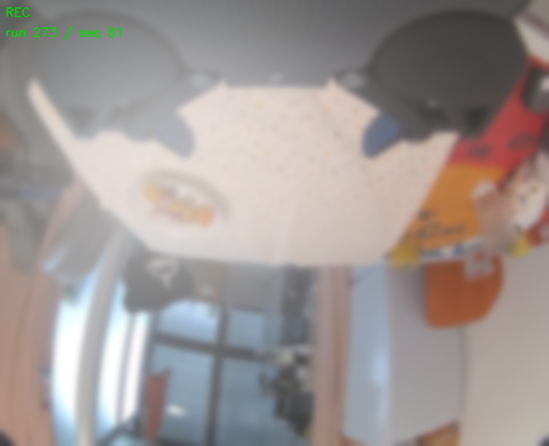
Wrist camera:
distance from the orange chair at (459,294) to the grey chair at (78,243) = 74.2 inches
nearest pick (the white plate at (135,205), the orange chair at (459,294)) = The white plate
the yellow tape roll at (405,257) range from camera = 22.1 inches
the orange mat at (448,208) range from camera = 17.5 inches
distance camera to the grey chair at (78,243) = 39.6 inches
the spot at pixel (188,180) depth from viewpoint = 17.3 inches
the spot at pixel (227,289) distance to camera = 112.5 inches
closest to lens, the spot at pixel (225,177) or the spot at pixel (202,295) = The spot at pixel (225,177)
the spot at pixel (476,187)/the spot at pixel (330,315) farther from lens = The spot at pixel (330,315)
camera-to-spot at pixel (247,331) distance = 111.7 inches
